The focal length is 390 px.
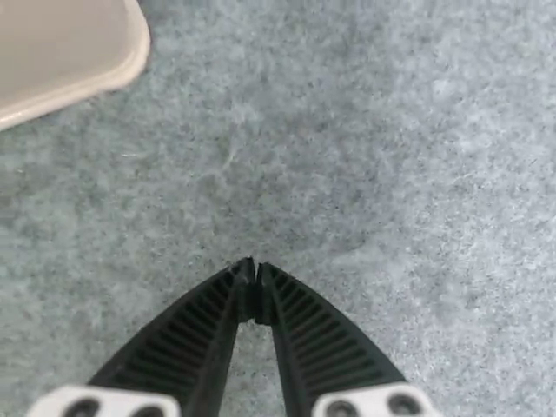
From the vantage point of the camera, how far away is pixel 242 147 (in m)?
0.141

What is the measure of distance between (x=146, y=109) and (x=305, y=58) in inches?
2.34

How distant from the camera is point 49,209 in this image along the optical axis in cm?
13.2

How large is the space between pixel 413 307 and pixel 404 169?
52mm

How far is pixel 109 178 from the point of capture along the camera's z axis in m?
0.135

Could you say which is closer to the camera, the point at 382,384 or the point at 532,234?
the point at 382,384

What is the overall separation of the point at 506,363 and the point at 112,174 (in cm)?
16.4

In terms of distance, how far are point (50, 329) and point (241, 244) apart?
69 millimetres

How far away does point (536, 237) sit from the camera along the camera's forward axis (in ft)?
0.515

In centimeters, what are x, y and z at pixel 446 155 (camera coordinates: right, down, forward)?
(6.6, -1.9, 15.2)

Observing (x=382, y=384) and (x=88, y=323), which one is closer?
(x=382, y=384)

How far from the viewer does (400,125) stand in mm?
149

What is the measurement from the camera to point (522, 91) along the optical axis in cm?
15.6

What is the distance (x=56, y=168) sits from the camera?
0.133 metres

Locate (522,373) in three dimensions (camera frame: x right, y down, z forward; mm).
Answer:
(98, 67, 155)

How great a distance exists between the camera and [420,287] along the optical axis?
15.0 centimetres

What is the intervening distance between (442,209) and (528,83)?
0.203 ft

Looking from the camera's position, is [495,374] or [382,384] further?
[495,374]

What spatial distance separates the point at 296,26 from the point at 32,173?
0.104m

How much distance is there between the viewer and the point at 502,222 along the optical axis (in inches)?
6.10

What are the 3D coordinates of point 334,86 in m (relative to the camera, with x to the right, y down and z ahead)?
(0.022, -0.044, 0.146)
